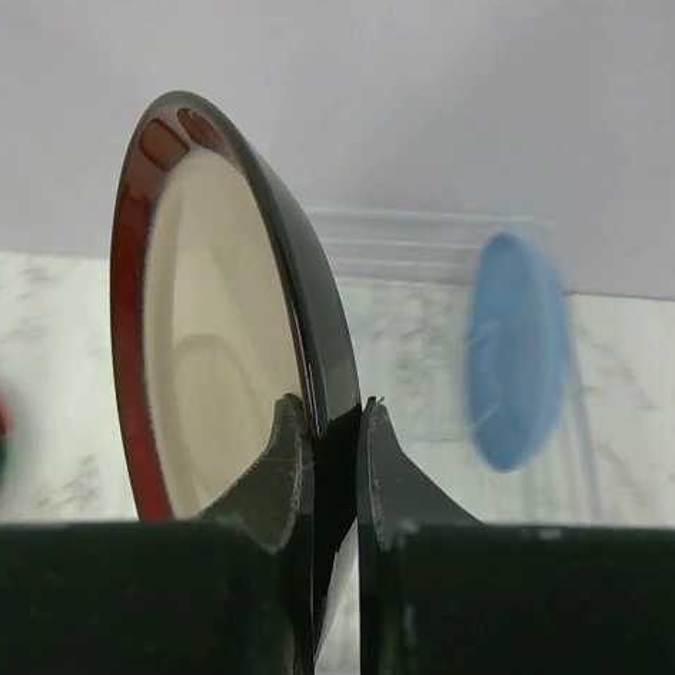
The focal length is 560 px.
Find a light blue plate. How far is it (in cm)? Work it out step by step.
Position in the image: (516, 362)
Endpoints: (517, 238), (517, 466)
Size in pixels = 466 - 238 = 228 px
True size: about 16.8 cm
Depth = focal length * true size / size in pixels = 560 * 16.8 / 228 = 41.3 cm
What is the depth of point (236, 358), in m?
0.200
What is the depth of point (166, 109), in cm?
18.1
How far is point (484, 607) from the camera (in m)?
0.031
